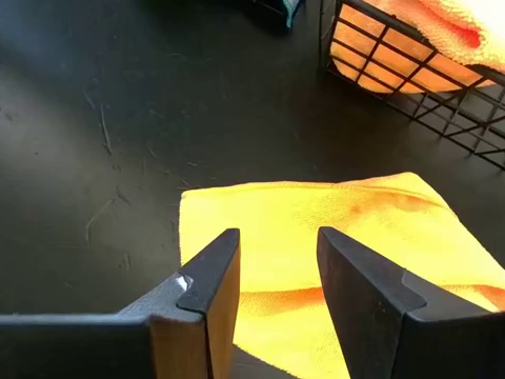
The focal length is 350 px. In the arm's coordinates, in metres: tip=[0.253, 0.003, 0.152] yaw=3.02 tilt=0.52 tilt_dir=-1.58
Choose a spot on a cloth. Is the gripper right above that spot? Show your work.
Cloth: pixel (388, 210)
Spot straight below the gripper: (281, 244)
Error right in the image ~ 0.080 m
Error up in the image ~ 0.026 m
Image right, in the arm's axes = (cos(yaw), sin(yaw)) = (cos(3.02), sin(3.02)) = (-0.993, 0.121)
Image up, in the arm's axes = (-sin(yaw), cos(yaw)) = (-0.121, -0.993)
Move = error right * image right + error up * image up = 0.080 * (-0.993, 0.121) + 0.026 * (-0.121, -0.993) = (-0.083, -0.016) m
Goal = tip + move = (0.253, 0.003) + (-0.083, -0.016) = (0.170, -0.013) m
Distance to move = sqrt((-0.083)**2 + (-0.016)**2) = 0.085 m
Lined up (within 0.02 m)? 0.085 >= 0.02, so no
